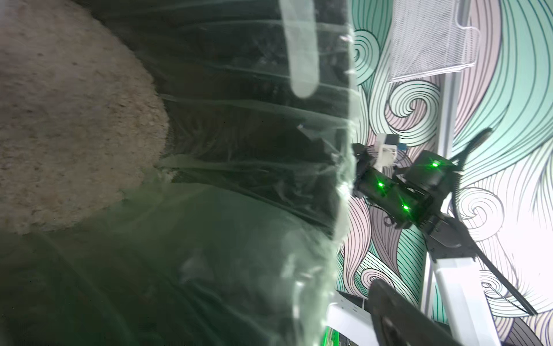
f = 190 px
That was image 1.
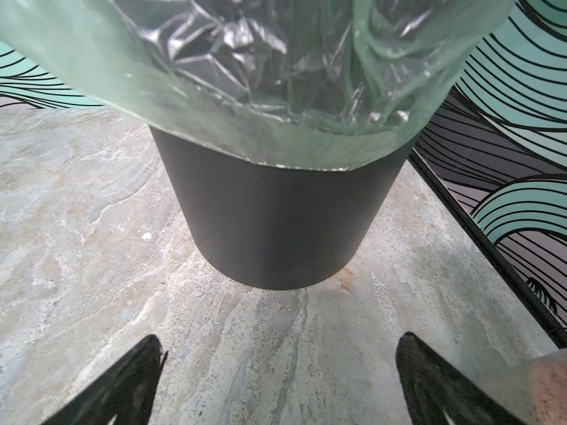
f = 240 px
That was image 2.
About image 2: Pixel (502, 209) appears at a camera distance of 286 mm.
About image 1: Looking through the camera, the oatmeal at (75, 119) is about 164 mm away.
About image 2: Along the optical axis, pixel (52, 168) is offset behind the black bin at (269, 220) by 123 mm.
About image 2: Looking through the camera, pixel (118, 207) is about 234 mm away.
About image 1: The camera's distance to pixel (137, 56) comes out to 191 mm.
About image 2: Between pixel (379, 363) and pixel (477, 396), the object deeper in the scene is pixel (379, 363).
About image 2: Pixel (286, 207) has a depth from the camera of 128 mm.
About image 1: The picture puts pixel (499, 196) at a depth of 493 mm.
